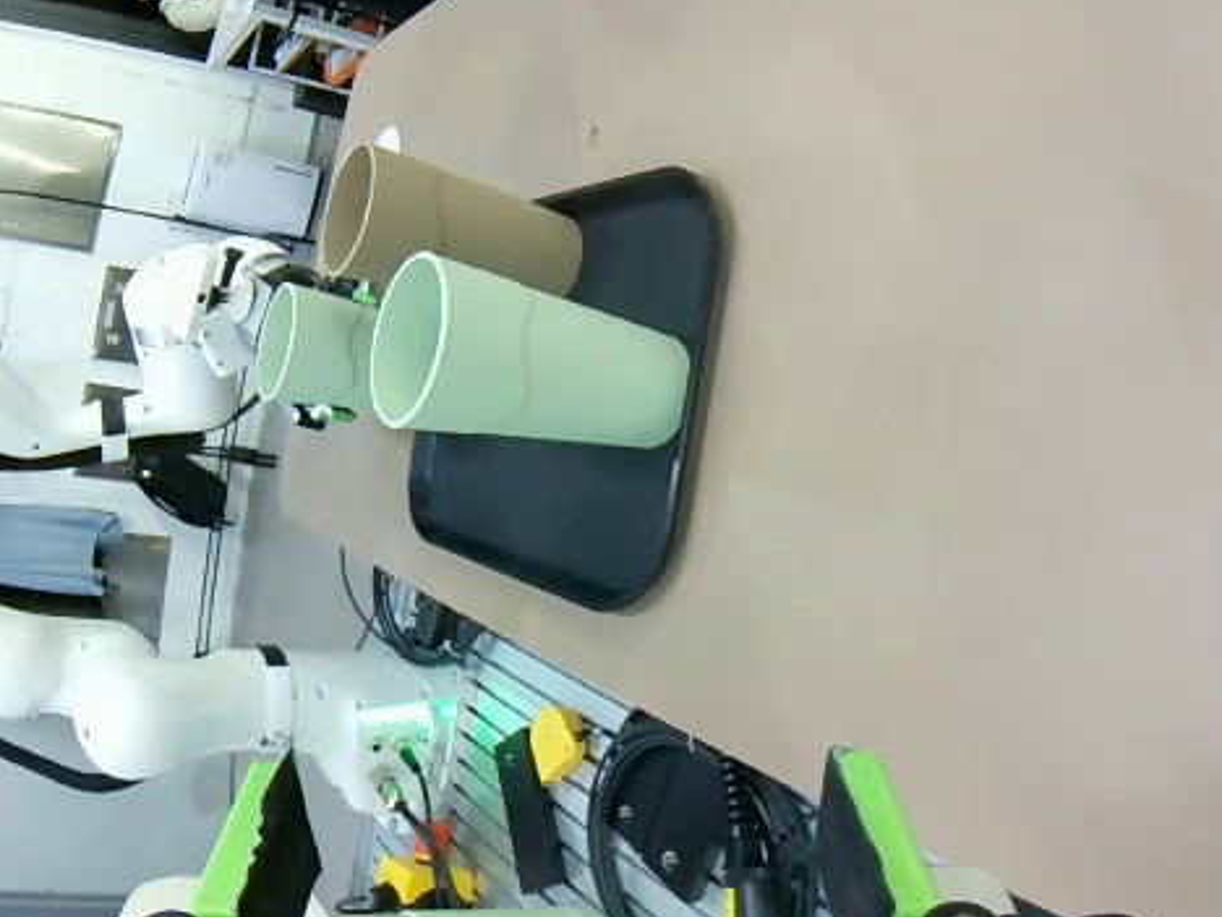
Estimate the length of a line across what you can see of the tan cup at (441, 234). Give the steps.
Physical size ≈ 17.3 cm
Edges: (327, 203), (578, 273)
Apparent size = √((578 - 327)² + (273 - 203)²) = 261 px
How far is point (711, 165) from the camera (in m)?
0.518
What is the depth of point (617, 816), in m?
0.738
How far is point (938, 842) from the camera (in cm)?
35.3
